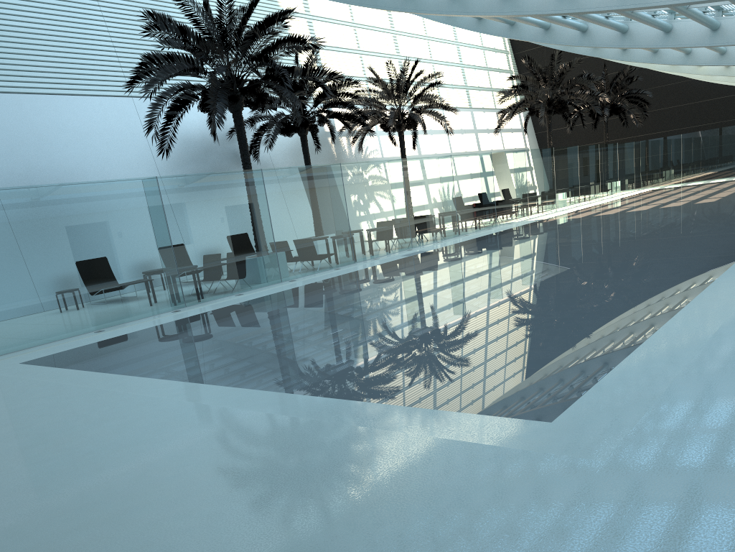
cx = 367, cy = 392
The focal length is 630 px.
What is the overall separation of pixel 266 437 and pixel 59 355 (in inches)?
264

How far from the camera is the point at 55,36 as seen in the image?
18.0 metres

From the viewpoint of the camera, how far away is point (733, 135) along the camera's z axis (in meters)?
33.2

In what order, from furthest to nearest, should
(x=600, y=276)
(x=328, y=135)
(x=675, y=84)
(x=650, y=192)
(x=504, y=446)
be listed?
(x=675, y=84) → (x=650, y=192) → (x=328, y=135) → (x=600, y=276) → (x=504, y=446)

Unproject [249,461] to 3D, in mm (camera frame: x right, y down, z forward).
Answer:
(-822, 476, 4355)

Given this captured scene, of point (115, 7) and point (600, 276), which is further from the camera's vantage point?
point (115, 7)

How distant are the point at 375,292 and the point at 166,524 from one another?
866 cm

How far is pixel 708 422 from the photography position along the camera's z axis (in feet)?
12.8

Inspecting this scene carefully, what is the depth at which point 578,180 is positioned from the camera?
96.1 ft

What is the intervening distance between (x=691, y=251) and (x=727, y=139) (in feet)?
93.3

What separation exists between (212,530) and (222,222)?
453 inches

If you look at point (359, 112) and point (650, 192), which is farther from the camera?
point (650, 192)

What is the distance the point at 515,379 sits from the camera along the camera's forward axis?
5431 mm

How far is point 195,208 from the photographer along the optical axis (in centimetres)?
1322

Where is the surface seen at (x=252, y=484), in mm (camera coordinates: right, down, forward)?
(-732, 580, 3974)

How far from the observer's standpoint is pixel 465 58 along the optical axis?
116 feet

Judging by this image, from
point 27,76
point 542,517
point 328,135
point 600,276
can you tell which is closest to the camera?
point 542,517

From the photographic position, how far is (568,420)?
171 inches

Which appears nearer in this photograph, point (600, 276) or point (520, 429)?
point (520, 429)

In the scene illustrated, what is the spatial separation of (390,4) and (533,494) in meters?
11.0

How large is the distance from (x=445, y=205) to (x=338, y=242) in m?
5.58

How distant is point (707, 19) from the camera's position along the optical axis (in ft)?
40.8

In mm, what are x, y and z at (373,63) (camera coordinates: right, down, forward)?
(282, -15195, 28940)
